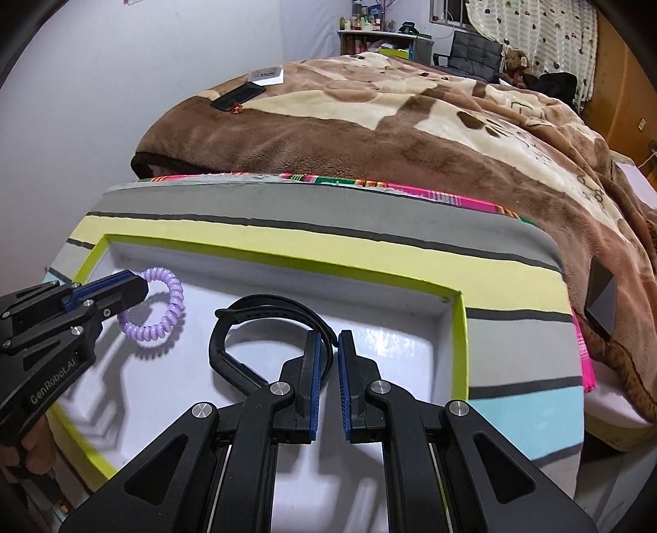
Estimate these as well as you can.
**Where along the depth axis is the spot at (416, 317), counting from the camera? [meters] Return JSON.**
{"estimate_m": 0.136}

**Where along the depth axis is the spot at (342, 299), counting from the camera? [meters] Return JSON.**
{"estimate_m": 0.140}

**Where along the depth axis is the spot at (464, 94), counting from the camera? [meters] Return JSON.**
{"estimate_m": 0.571}

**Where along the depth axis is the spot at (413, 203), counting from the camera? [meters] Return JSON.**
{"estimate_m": 0.195}

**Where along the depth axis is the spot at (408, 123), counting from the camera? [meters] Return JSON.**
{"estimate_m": 0.444}

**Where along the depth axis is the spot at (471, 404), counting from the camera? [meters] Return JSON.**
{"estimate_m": 0.110}

